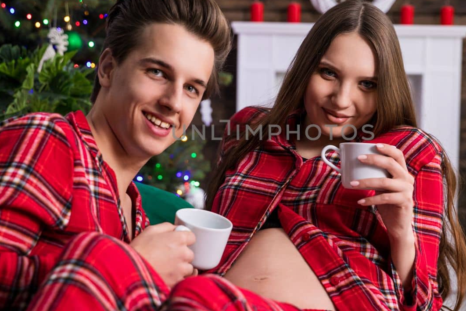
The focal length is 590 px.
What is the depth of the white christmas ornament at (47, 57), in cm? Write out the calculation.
Edge pixels: (52, 45), (38, 72)
Actual span ≈ 12.5 cm
Span in the image = √((52 - 38)² + (72 - 45)²) = 30 px
Distance = focal length · actual span / span in the image = 590 · 12.5 / 30 = 245.8 cm
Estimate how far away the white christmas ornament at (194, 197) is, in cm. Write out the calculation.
Edge pixels: (194, 185), (194, 208)
Actual span ≈ 11.1 cm
Span in the image = 208 - 185 = 23 px
Distance = focal length · actual span / span in the image = 590 · 11.1 / 23 = 284.7 cm
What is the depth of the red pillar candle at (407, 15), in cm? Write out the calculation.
Edge pixels: (407, 3), (407, 25)
Actual span ≈ 13.7 cm
Span in the image = 25 - 3 = 22 px
Distance = focal length · actual span / span in the image = 590 · 13.7 / 22 = 367.4 cm
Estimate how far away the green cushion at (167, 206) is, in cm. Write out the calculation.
Edge pixels: (137, 187), (193, 207)
Actual span ≈ 17.4 cm
Span in the image = √((193 - 137)² + (207 - 187)²) = 59 px
Distance = focal length · actual span / span in the image = 590 · 17.4 / 59 = 174.0 cm
